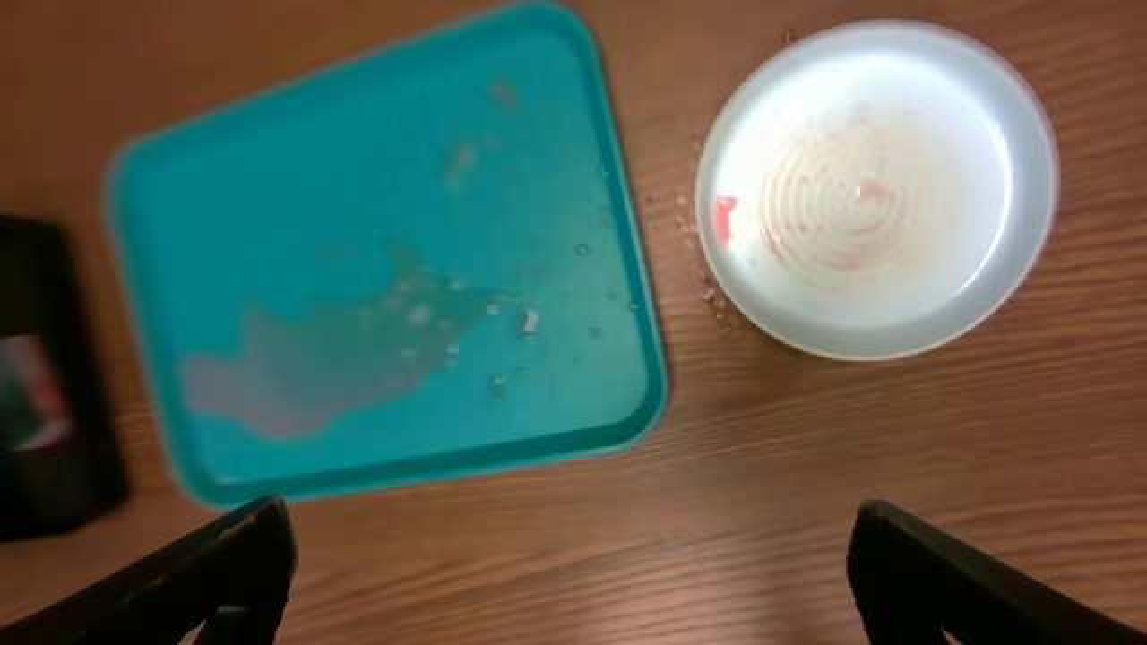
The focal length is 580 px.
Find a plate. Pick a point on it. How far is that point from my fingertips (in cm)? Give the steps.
Where the fingertips would meet: pixel (567, 533), depth ~ 9.5 cm
Plate: pixel (880, 108), depth ~ 34.2 cm
Ahead = object depth - fingertip depth = 34.2 - 9.5 = 24.7 cm
Right of the fingertips ~ 18.6 cm
Down from the fingertips ~ -16.1 cm
Total distance = sqrt(ahead**2 + right**2 + down**2) = sqrt(24.7**2 + 18.6**2 + (-16.1)**2) = 34.9 cm
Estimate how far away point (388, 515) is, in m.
0.45
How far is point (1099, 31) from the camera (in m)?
0.32
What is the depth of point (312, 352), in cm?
45.7
